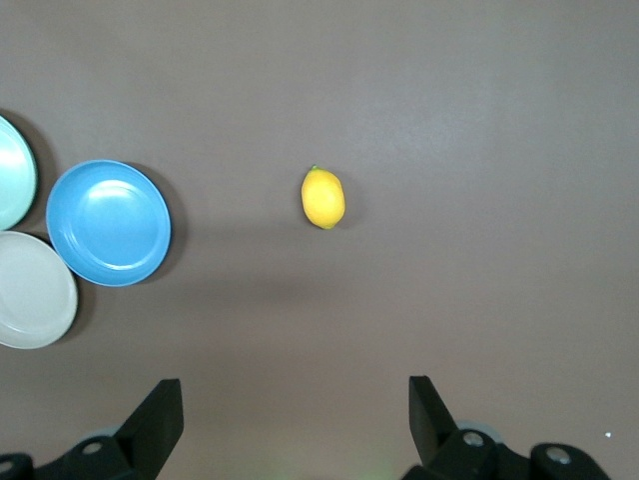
please estimate depth for pixel (374, 207)
Answer in millimetres. A rough figure will do.
Answer: around 588mm
I'd like the distance from the camera to pixel (139, 221). Answer in millimetres. A rough figure will do.
Answer: around 607mm
Depth-wise, pixel (409, 460) or pixel (317, 107): which comes first?
Answer: pixel (317, 107)
What depth does the camera see pixel (505, 194) at in millimetres? A rough figure will do.
Answer: around 571mm
How far is pixel (591, 323) from me, looking through this camera in millimetres? A rough figure will do.
Answer: around 598mm
Pixel (174, 39) is how far from the camera in millimetres? A rough figure will do.
Answer: around 563mm
How far is pixel (374, 207) away from pixel (409, 460) in millimetres? A rough figure will do.
Answer: around 441mm
